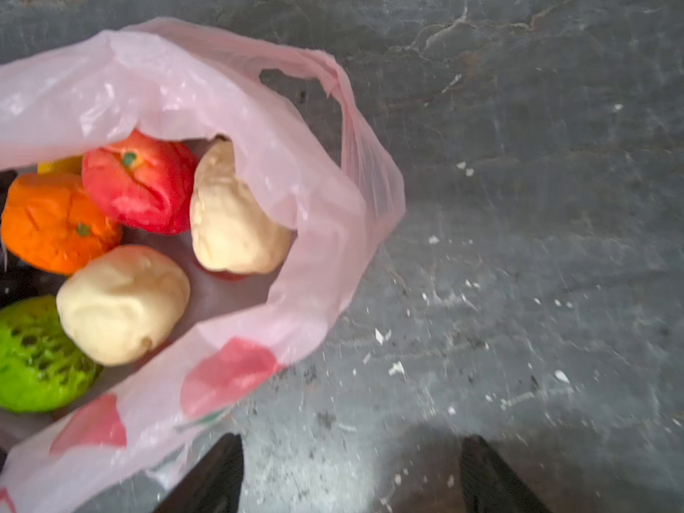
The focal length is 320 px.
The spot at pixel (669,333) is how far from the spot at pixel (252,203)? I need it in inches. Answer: 11.1 in
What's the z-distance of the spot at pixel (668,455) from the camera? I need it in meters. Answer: 0.202 m
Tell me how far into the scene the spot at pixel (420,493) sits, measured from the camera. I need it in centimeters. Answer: 22.3 cm
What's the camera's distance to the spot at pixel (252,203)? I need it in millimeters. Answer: 194 mm
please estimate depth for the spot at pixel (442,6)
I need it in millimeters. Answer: 240 mm
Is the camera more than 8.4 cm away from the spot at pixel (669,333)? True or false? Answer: True
